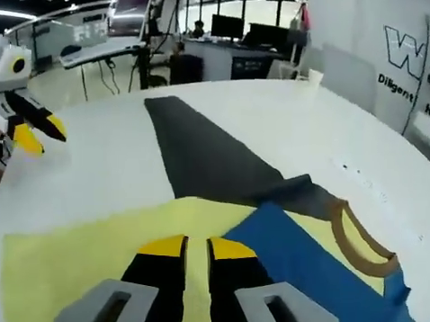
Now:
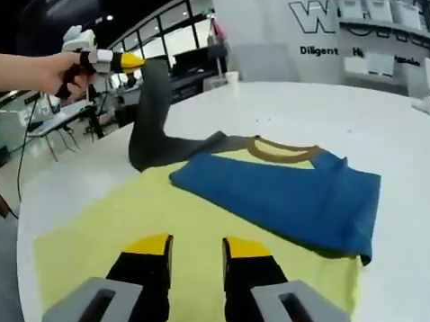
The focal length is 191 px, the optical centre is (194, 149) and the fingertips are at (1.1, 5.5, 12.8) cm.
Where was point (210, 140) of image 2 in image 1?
[290, 185]
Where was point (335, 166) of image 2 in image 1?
[397, 299]
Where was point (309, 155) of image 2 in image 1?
[386, 268]
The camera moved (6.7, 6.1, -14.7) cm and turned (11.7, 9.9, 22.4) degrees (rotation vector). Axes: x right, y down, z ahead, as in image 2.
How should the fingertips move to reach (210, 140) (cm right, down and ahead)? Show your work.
In image 1: (290, 185)
Lens distortion: too large to triangulate
Estimated depth ≈ 37.6 cm
Right of the camera = (x − centre x) × depth / focal length = (210 − 194) × 37.6 / 191 = 3.1 cm
Down from the camera = (y − centre y) × depth / focal length = (140 − 149) × 37.6 / 191 = -1.8 cm
Offset = (right, down, depth) − fingertips = (3.1, -1.8, 37.6) − (1.1, 5.5, 12.8) = (2.0, -7.3, 24.8) cm
Between the fingers? no
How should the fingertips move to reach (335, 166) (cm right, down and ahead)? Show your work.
In image 1: (397, 299)
Lens distortion: too large to triangulate
Estimated depth ≈ 22.1 cm
Right of the camera ≈ 20.7 cm
Down from the camera ≈ 2.5 cm
Offset = (right, down, depth) − fingertips = (20.7, 2.5, 22.1) − (1.1, 5.5, 12.8) = (19.6, -3.0, 9.3) cm
Between the fingers? no
